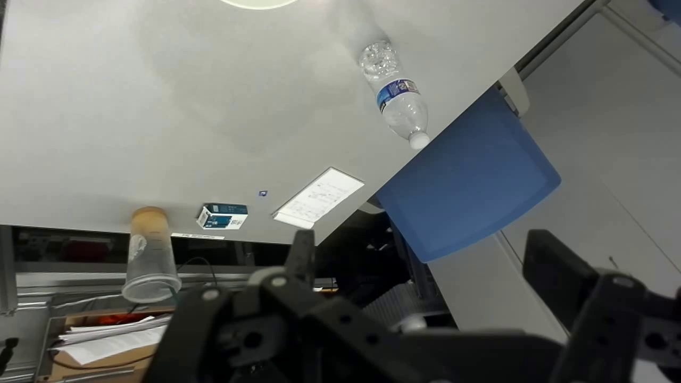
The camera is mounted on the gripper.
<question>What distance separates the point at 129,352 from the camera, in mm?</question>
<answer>962 millimetres</answer>
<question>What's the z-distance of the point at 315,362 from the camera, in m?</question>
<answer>0.098 metres</answer>
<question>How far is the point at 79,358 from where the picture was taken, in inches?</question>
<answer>35.2 inches</answer>
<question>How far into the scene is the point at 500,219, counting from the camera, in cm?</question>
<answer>103.4 centimetres</answer>
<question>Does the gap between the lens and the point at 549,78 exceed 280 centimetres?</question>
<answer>No</answer>
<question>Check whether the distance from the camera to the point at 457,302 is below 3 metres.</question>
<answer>Yes</answer>
